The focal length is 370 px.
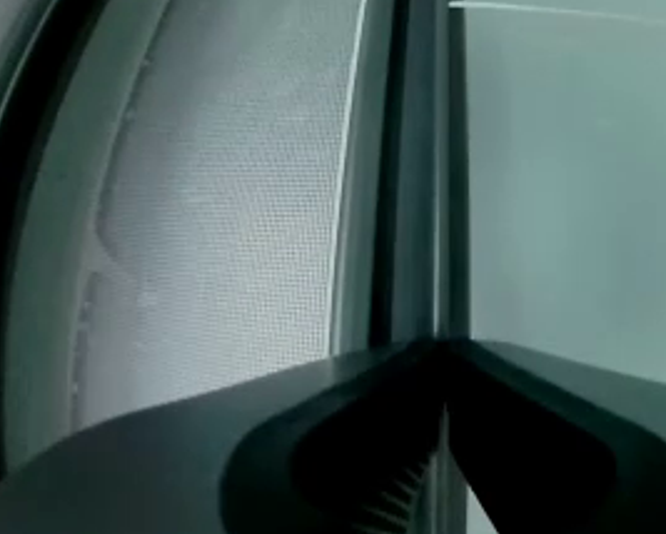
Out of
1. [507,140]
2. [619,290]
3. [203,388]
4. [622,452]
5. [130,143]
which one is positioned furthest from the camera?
[130,143]

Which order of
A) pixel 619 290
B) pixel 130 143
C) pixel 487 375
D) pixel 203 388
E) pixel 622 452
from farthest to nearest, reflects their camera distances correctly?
1. pixel 130 143
2. pixel 203 388
3. pixel 619 290
4. pixel 487 375
5. pixel 622 452

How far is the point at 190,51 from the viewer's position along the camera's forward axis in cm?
24.1

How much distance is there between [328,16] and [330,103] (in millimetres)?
69

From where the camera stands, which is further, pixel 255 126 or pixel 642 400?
pixel 255 126

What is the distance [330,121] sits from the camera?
0.672 ft

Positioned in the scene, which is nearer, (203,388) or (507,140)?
(507,140)

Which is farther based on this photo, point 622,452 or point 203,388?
point 203,388

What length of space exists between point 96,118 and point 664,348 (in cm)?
35.0

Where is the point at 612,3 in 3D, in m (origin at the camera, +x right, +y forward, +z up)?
(0.180, 0.162, 0.170)

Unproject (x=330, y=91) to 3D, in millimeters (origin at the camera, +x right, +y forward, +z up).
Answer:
(-5, 207, 102)

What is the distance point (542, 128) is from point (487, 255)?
0.257 feet

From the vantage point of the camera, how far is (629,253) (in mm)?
154

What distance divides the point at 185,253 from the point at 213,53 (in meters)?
0.14

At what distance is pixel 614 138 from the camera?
15.9 cm

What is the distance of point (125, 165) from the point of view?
24.1 cm

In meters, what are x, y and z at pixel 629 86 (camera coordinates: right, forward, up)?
(0.172, 0.157, 0.101)

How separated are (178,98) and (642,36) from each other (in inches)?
12.39

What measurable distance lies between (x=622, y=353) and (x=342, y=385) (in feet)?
0.51

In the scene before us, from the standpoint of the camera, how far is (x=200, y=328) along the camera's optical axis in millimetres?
212

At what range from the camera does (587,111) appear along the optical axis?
16.4 centimetres

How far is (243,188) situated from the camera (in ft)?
0.70

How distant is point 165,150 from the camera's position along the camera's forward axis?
0.23 metres
